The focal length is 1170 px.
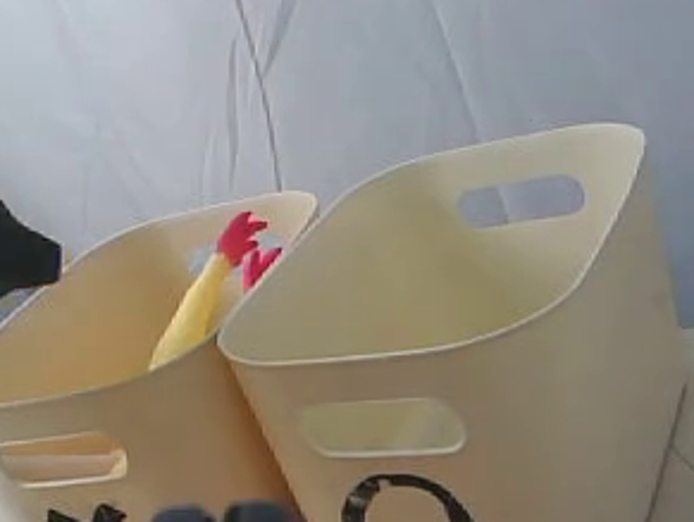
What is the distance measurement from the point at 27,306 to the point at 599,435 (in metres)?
0.368

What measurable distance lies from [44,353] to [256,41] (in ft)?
1.050

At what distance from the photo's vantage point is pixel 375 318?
0.688 metres

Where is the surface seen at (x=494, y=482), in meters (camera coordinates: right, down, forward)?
(0.062, 0.094, 0.506)

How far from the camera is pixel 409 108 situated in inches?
34.80

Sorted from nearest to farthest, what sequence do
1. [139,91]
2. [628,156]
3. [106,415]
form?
[106,415]
[628,156]
[139,91]

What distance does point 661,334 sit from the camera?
2.002 feet

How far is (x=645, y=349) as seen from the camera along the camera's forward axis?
577 mm

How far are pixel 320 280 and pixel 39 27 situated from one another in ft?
1.496

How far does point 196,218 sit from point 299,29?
188mm

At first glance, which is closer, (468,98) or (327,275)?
(327,275)

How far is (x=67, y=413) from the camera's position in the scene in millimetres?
560

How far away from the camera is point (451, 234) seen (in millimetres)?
730

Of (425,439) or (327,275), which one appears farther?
(327,275)

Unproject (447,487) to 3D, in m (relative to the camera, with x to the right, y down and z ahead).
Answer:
(0.043, 0.098, 0.515)

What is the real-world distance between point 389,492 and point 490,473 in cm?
5.0

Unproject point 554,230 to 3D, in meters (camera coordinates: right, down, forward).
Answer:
(0.119, -0.018, 0.702)

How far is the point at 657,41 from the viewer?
0.799m

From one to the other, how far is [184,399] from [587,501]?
0.187m

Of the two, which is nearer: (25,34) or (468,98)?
(468,98)

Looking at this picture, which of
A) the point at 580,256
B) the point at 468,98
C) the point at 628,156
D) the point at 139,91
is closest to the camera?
the point at 628,156

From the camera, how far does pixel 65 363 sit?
0.725 metres

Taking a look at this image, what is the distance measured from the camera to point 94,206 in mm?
1044
